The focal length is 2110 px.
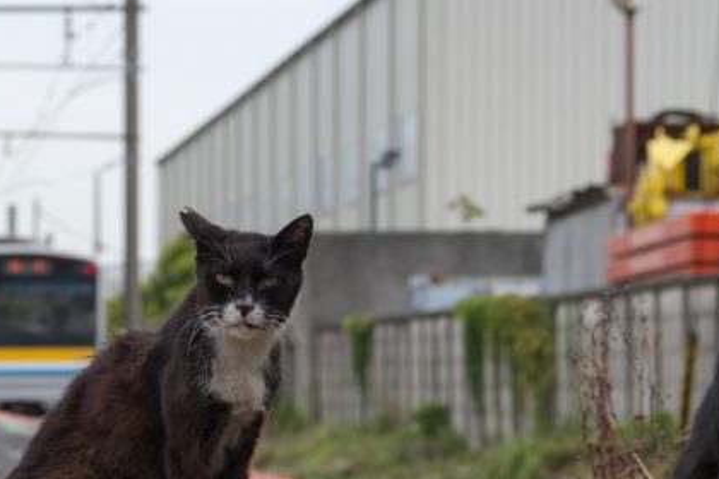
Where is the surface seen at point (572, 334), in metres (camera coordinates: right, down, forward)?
(1.76, 0.79, 17.59)

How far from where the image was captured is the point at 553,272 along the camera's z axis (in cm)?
2982

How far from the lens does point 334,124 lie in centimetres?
5370

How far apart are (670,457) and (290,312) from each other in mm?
4437

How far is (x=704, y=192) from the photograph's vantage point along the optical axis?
21.0m

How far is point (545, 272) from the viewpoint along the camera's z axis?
30728 mm

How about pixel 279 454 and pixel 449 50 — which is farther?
pixel 449 50

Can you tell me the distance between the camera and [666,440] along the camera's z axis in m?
11.3

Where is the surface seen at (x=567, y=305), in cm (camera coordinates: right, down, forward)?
(177, 56, 1810)

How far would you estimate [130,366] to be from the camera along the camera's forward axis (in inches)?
259

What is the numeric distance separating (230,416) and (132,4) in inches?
1091

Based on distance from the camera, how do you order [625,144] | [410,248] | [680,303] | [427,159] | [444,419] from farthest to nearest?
[427,159], [410,248], [625,144], [444,419], [680,303]

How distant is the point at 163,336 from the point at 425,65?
3760 centimetres

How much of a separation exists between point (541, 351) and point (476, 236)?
18.3 metres

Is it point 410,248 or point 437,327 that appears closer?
point 437,327

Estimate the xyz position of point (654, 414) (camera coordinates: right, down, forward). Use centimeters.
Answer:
(143, 85, 1031)

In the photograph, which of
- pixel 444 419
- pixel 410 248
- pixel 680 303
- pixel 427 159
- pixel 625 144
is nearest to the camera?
pixel 680 303

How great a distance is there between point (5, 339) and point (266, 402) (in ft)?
89.3

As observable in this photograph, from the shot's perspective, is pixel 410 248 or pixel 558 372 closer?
pixel 558 372

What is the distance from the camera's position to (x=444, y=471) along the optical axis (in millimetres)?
19418

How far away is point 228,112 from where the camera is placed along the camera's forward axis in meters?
71.2

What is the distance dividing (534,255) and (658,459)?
86.7 feet

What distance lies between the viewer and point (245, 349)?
626 centimetres
